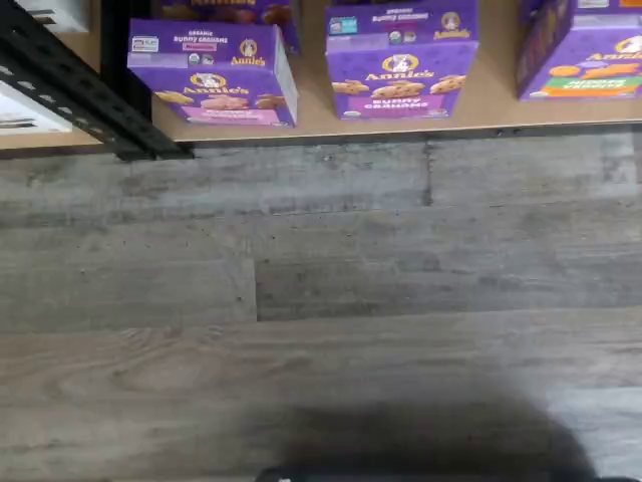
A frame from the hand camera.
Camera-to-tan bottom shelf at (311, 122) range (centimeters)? 75.6cm.
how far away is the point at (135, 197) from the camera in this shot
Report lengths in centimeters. 83.5cm.
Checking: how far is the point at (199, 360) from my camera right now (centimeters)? 80.4cm.
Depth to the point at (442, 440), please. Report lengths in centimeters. 76.7cm.
